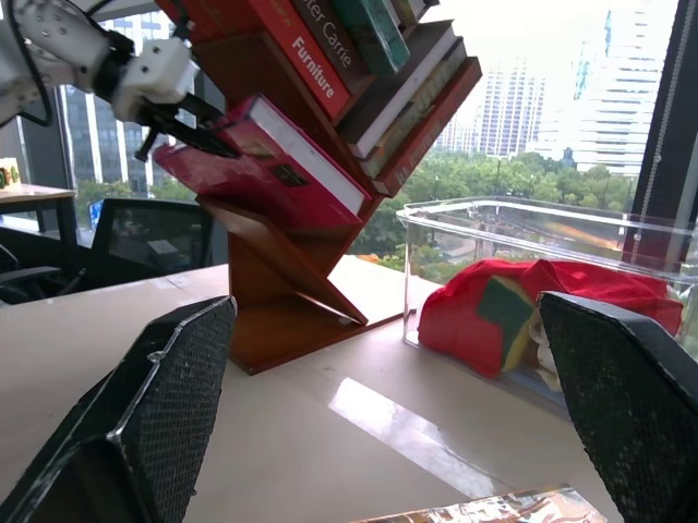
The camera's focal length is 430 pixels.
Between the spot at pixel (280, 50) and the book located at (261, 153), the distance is 4.0 in.
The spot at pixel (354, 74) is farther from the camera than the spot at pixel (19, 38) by 4.4 in.
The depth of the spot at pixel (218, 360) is 3.5 in.
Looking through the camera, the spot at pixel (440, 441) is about 15.0 in away.
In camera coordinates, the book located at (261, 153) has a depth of 16.6 in.
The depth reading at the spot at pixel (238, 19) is 15.8 in.
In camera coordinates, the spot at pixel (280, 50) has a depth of 16.3 in.
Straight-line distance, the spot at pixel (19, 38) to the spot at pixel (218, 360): 17.0 in.
